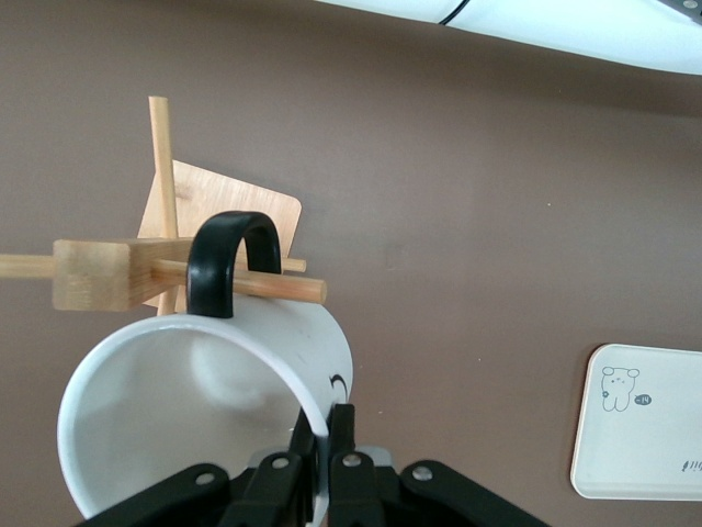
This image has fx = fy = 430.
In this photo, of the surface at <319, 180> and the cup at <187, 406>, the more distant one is the surface at <319, 180>.
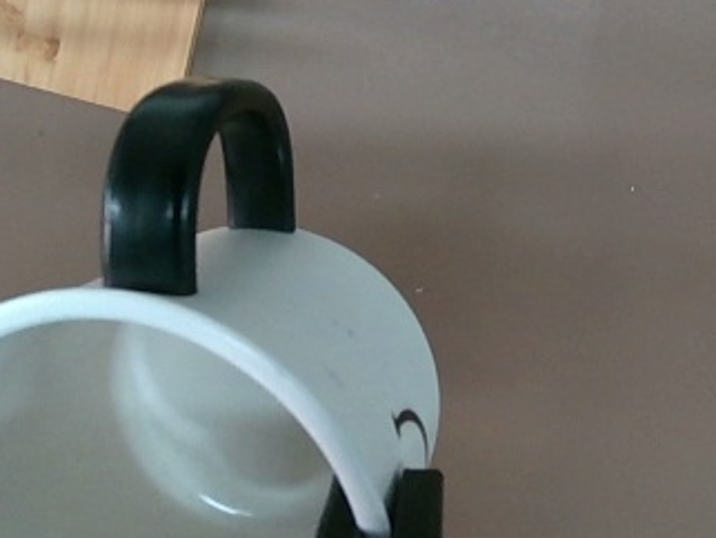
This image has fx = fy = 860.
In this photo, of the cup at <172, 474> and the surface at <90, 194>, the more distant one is the surface at <90, 194>.
